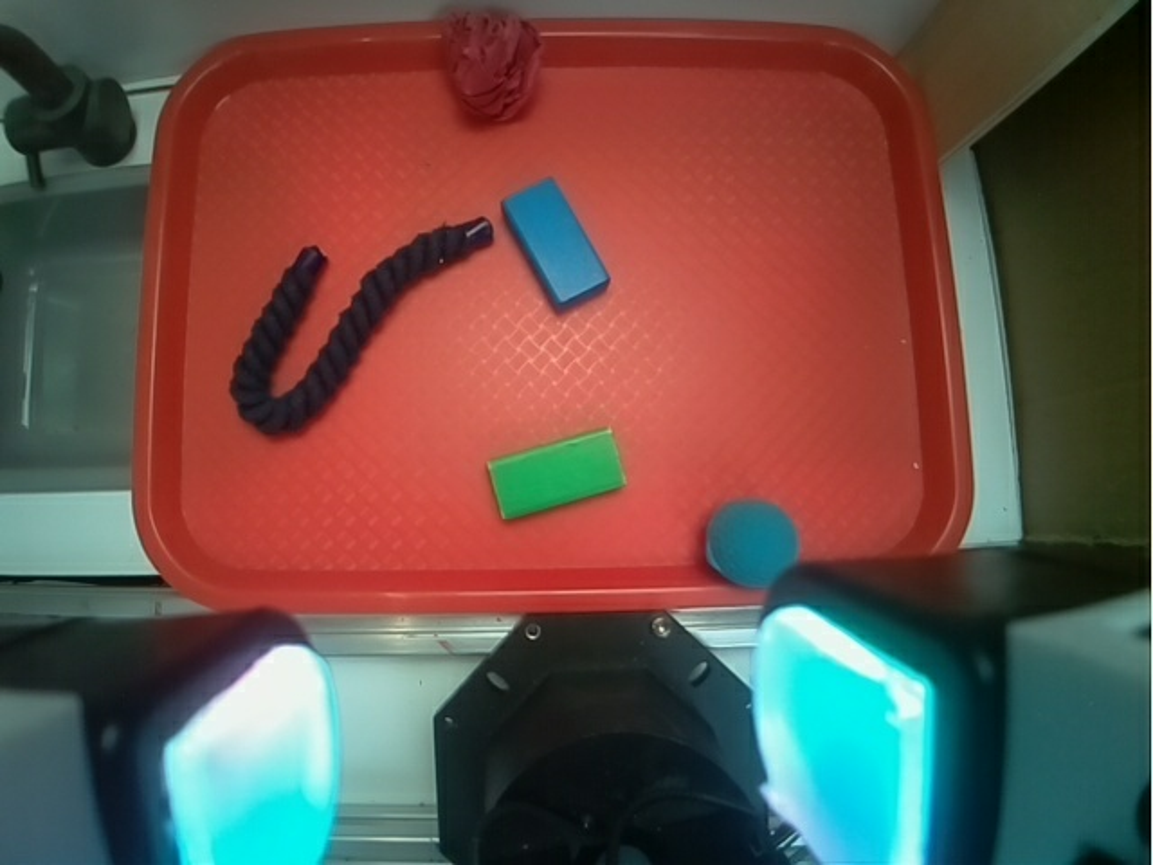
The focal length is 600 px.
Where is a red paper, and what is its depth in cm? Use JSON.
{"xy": [492, 63], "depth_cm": 30.2}
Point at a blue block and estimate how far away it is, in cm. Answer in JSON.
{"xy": [553, 242], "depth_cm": 30.6}
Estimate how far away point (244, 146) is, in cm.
32.1
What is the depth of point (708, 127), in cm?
32.2
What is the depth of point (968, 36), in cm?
27.2
